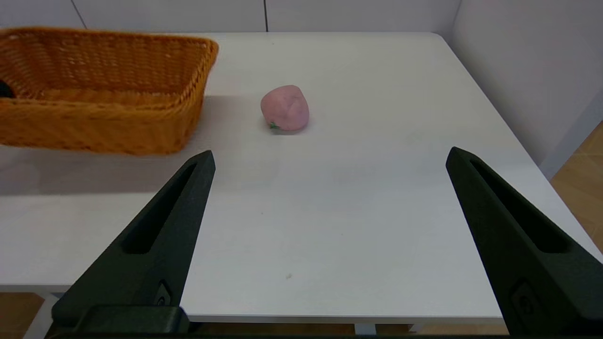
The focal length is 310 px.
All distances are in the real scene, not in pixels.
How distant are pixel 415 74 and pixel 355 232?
33.7 centimetres

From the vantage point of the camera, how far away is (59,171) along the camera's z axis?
1.154 feet

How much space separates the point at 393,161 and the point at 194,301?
0.251 meters

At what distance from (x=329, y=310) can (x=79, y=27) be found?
74.9cm

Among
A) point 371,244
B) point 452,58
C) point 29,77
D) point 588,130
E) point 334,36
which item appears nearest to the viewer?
point 371,244

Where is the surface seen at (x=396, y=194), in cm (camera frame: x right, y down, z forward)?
(10.0, 2.5, 32.1)

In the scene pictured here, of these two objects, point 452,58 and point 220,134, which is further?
point 452,58

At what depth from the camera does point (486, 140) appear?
1.256 ft

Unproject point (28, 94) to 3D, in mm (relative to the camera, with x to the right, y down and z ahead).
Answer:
(-383, -108, 423)

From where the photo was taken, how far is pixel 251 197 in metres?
0.320

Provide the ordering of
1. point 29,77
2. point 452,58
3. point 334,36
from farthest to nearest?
point 334,36, point 452,58, point 29,77

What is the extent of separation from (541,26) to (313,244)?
393 millimetres

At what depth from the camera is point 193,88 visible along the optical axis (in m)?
0.338

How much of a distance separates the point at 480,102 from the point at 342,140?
0.226m

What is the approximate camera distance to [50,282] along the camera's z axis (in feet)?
0.844

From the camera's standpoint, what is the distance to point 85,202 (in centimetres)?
31.8

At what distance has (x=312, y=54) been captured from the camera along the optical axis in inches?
22.03

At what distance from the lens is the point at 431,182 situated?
0.332 meters

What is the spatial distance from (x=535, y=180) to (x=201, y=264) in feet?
1.178

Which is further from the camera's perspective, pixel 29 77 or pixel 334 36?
pixel 334 36

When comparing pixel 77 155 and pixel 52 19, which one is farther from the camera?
pixel 52 19

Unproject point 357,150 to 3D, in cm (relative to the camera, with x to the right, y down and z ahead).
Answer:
(6.8, -2.5, 37.0)

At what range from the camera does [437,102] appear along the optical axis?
44.2 centimetres
